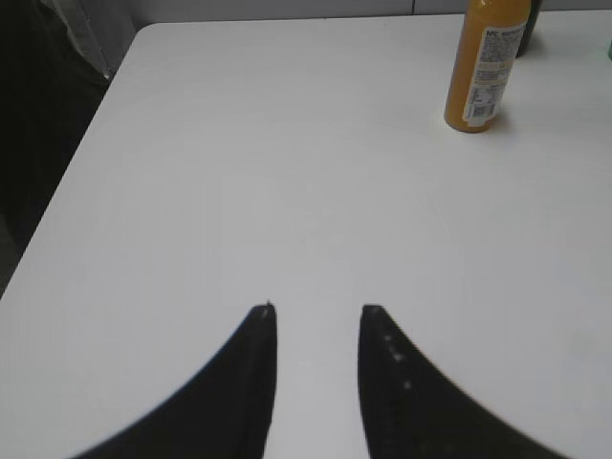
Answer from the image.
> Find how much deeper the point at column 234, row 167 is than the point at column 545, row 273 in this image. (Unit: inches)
4.6
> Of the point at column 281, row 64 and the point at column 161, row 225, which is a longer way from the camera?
point at column 281, row 64
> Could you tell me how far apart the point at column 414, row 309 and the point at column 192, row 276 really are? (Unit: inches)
7.7
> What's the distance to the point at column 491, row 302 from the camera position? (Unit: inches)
14.9
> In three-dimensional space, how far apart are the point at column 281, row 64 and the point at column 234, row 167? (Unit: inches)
7.9
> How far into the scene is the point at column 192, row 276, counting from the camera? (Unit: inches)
16.6
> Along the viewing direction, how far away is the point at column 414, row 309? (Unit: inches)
15.0
